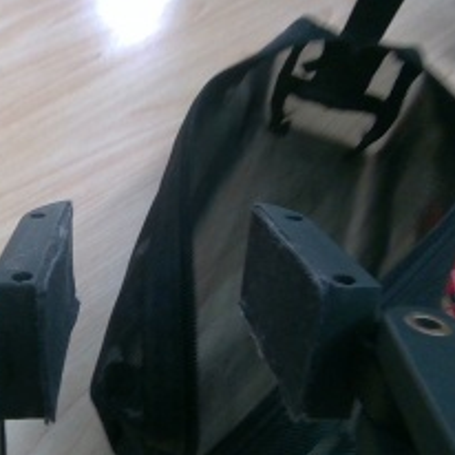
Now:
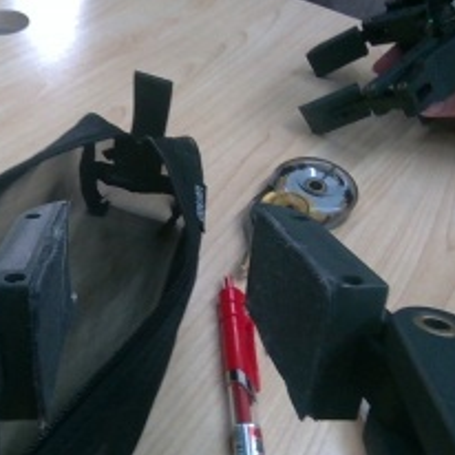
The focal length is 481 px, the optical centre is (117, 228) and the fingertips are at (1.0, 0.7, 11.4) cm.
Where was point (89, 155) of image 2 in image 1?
[289, 66]
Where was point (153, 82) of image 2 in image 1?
out of view
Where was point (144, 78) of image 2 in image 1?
out of view
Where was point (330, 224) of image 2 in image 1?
out of view
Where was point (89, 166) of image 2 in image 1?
[285, 79]
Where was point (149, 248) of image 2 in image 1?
[336, 171]
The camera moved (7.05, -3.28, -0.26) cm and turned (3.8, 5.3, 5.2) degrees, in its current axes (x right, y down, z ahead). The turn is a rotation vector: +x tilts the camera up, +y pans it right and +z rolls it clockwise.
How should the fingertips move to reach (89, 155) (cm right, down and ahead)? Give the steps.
Match in image 1: (289, 66)
Lens distortion: small
Without the rotation = (289, 66) rotated by (-3.8, -5.3, -5.2) degrees = (224, 92)
Disparity in x = 224 - 89 = 135 px
Pixels from centre = 224 - 117 = 107 px
Depth = (focal length * move right - pixels from centre * move ahead) / disparity = (481 * 7.05 - 107 * (-0.26)) / 135 = (3391.05 - (-27.82)) / 135 = 3418.87 / 135 = 25.3 cm
Right of the camera = (x - centre x) * depth / focal length = (89 - 117) * 25.3 / 481 = -1.5 cm
Down from the camera = (y - centre y) * depth / focal length = (155 - 228) * 25.3 / 481 = -3.8 cm
Offset = (right, down, depth) - fingertips = (-1.5, -3.8, 25.3) - (1.0, 0.7, 11.4) = (-2.5, -4.5, 13.9) cm
Between the fingers? no
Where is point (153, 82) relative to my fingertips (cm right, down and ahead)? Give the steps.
Match in image 1: out of view, so can't triangulate
Depth ≈ 22.0 cm
Right of the camera = (x - centre x) * depth / focal length = (153 - 117) * 22.0 / 481 = 1.6 cm
Down from the camera = (y - centre y) * depth / focal length = (82 - 228) * 22.0 / 481 = -6.7 cm
Offset = (right, down, depth) - fingertips = (1.6, -6.7, 22.0) - (1.0, 0.7, 11.4) = (0.6, -7.4, 10.6) cm
Between the fingers? no
